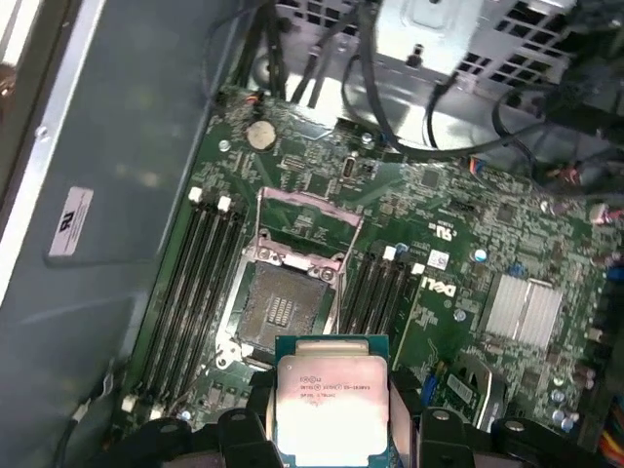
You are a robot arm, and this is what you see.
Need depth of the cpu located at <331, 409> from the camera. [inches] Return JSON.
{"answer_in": 5.7}
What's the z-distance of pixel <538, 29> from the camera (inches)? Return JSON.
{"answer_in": 8.6}
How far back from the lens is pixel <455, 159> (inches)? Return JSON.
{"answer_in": 10.8}
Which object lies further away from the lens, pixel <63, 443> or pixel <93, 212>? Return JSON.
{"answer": "pixel <63, 443>"}
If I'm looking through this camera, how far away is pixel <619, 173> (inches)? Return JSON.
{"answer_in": 10.6}
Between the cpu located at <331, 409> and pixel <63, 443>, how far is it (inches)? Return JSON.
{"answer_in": 6.9}
